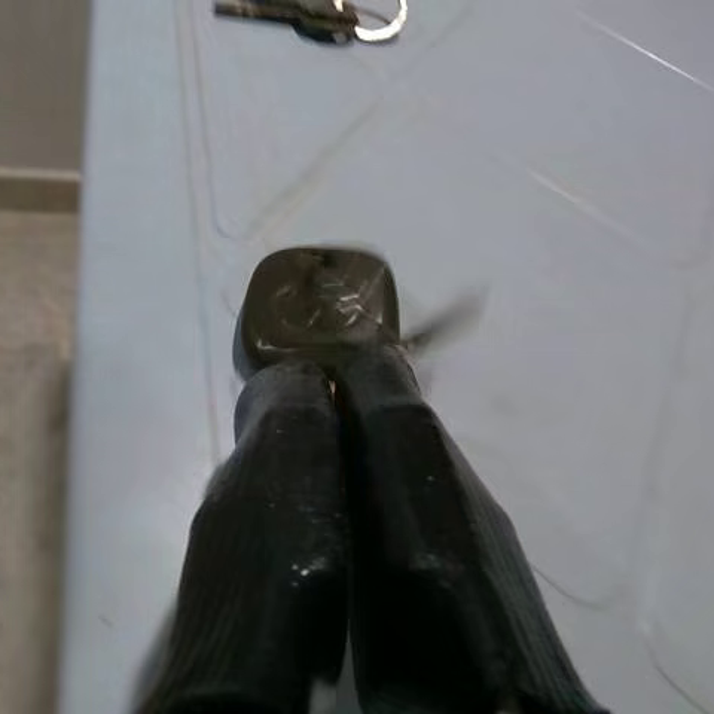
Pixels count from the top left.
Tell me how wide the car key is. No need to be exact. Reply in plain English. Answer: The estimated width of the car key is 35 mm.
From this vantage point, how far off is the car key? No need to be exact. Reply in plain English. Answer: The depth of the car key is 125 mm.
